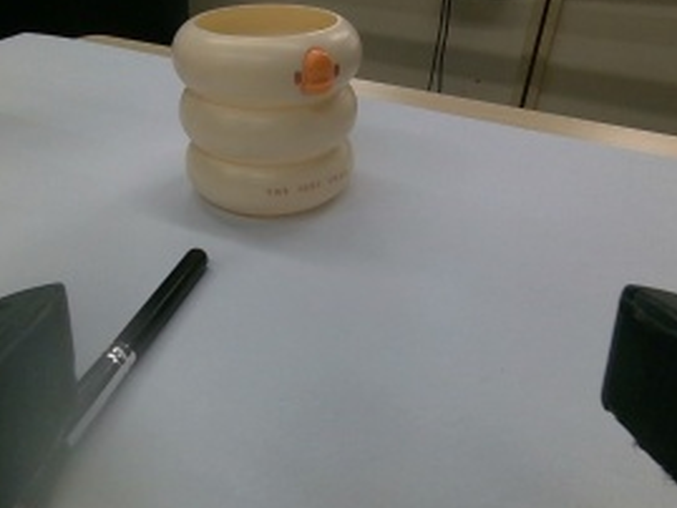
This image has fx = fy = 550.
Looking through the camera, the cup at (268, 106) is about 27.4 centimeters away.
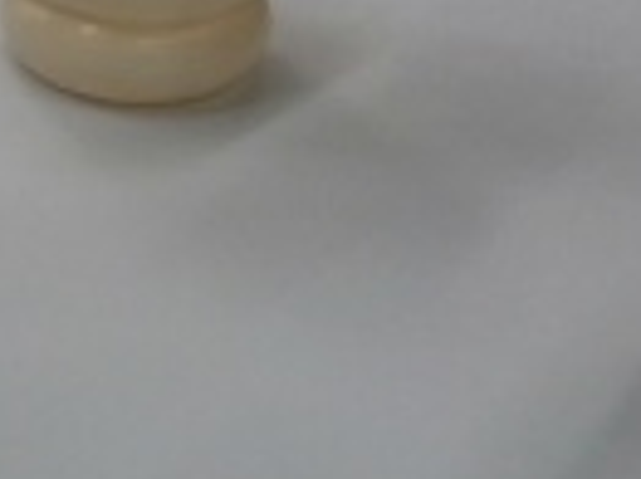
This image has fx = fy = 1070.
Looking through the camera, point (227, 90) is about 39.7 centimeters away.
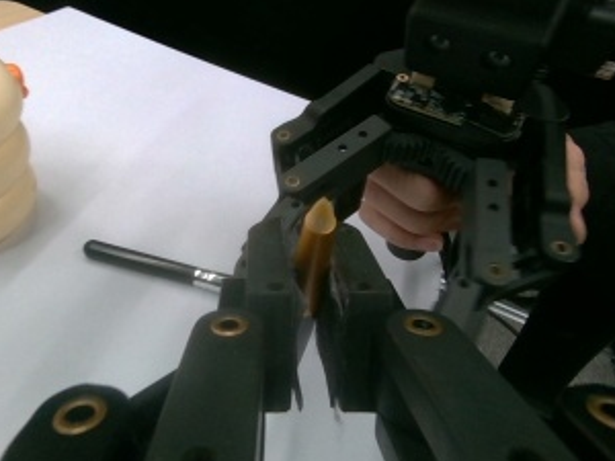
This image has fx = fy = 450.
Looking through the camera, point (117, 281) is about 26.6 centimeters away.
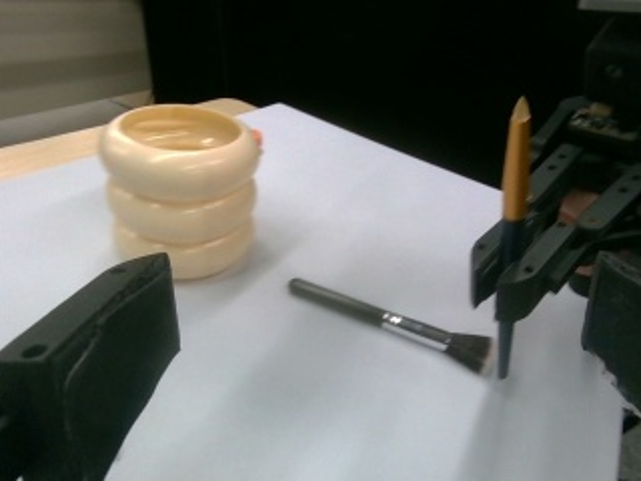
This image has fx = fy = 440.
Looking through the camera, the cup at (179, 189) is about 26.9 centimeters away.
